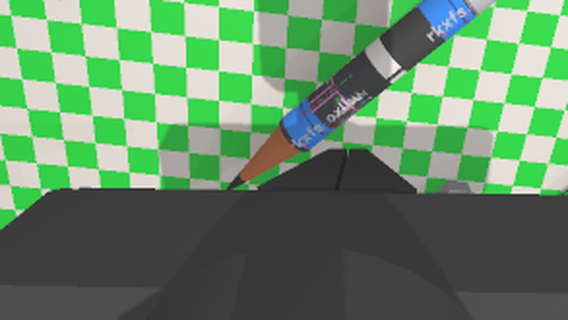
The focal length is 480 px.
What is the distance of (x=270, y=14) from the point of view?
193 millimetres

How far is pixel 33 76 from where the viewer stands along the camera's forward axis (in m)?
0.226

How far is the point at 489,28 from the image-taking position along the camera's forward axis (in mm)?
179

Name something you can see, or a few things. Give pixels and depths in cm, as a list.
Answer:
- marker (378, 64): 17.8 cm

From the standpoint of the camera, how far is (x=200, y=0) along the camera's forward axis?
0.196 m

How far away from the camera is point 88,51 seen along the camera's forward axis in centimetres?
21.6

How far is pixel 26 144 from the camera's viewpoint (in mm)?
244

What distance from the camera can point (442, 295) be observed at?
7.3cm
